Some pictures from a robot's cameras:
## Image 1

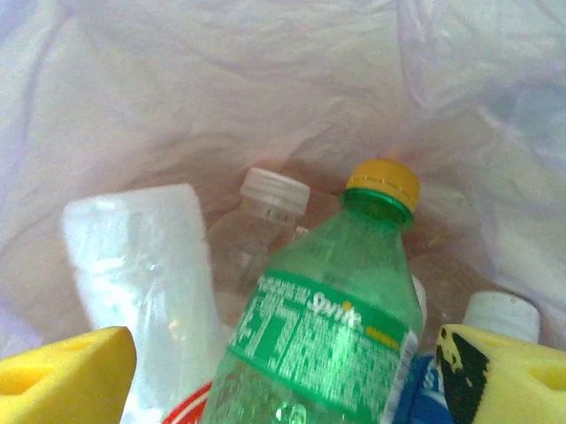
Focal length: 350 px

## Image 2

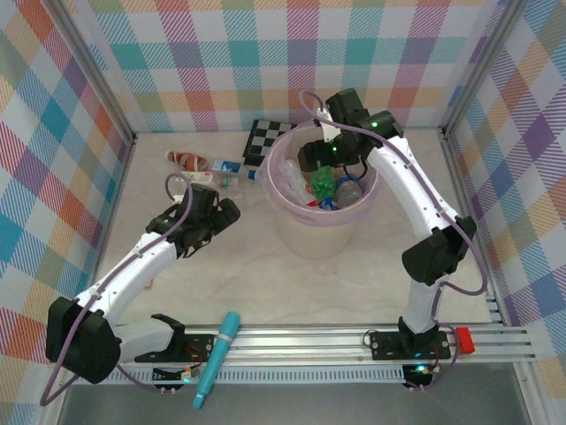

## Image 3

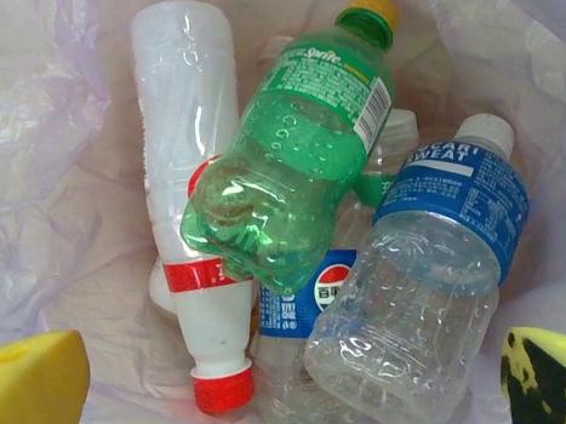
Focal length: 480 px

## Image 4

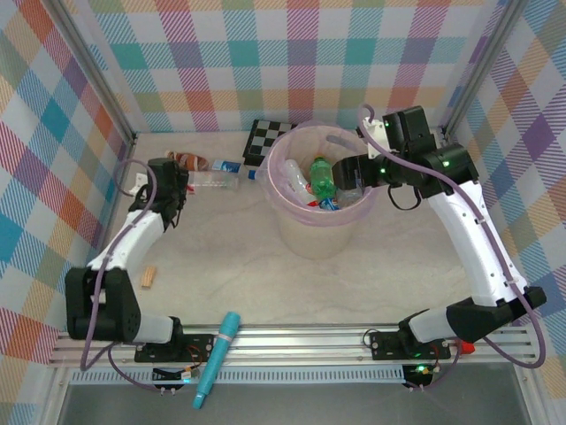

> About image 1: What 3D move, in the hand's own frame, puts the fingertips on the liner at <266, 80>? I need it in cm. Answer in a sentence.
To touch the liner at <266, 80>, the robot must shift its gripper 0.5 centimeters left, 6.2 centimeters up and 4.4 centimeters forward.
